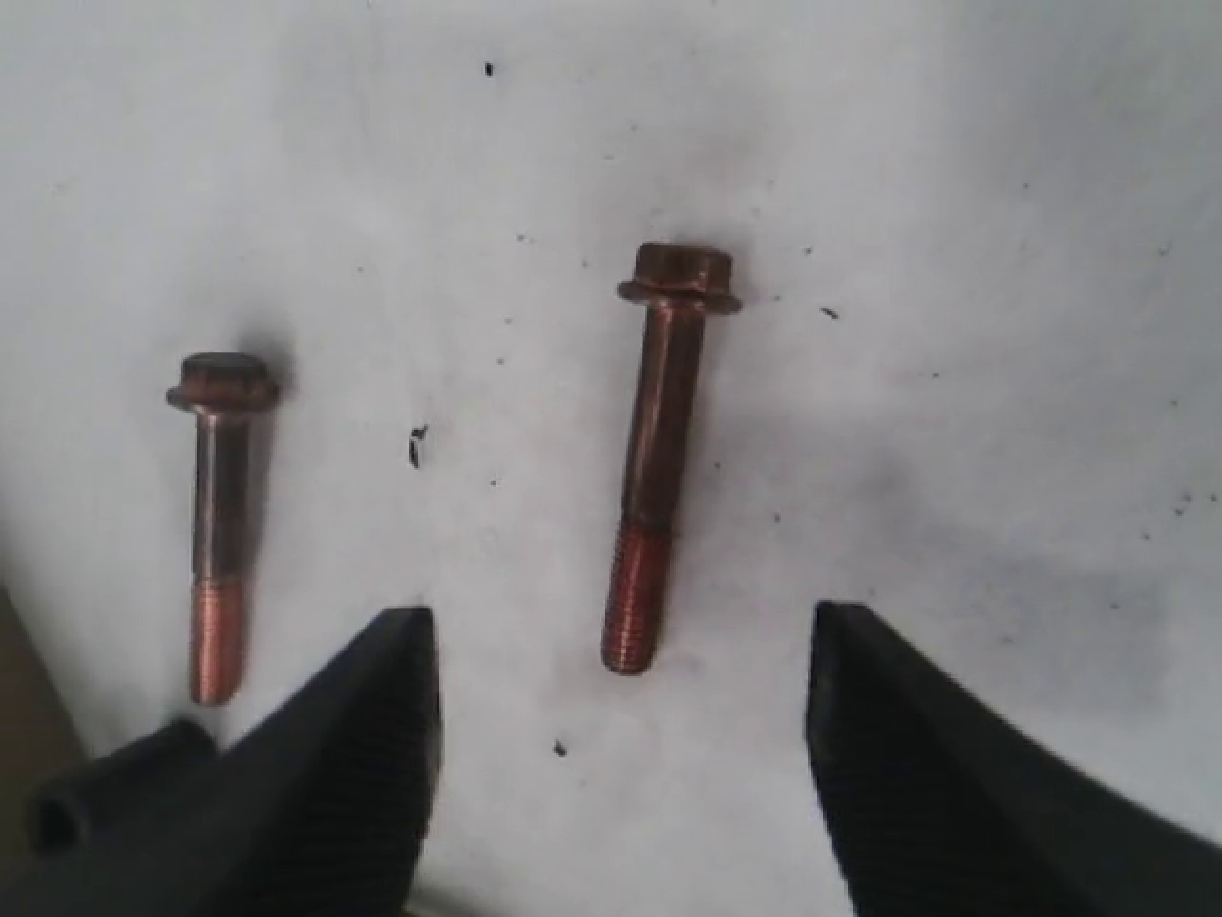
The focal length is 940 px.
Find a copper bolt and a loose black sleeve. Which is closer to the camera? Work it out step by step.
Copper bolt: at (655, 461), depth ≈ 15.6 cm
Loose black sleeve: at (96, 812), depth ≈ 18.0 cm
Compare the depths: 15.6 < 18.0
Answer: copper bolt
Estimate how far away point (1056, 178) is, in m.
0.14
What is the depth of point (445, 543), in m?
0.18
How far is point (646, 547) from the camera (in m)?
0.16
